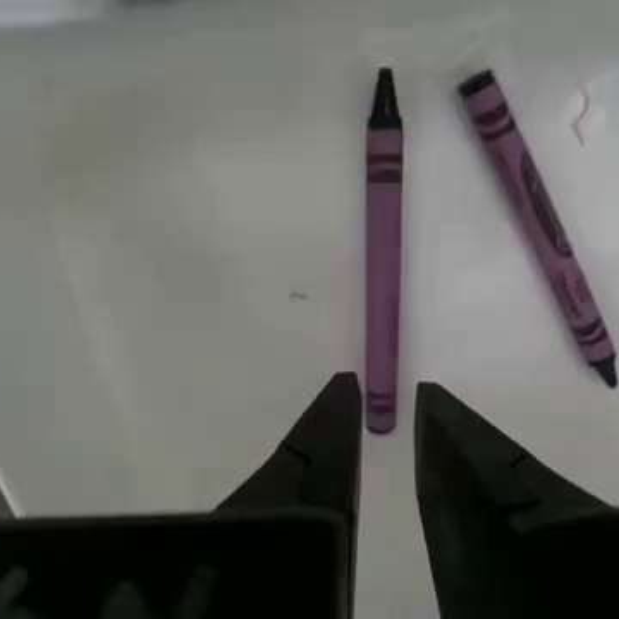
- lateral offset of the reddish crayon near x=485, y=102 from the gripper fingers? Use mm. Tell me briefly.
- Maybe 21 mm right.
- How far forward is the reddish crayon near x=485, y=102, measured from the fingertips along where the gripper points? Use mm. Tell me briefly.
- Close to 29 mm.
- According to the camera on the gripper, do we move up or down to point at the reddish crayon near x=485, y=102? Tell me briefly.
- Move up in the image.
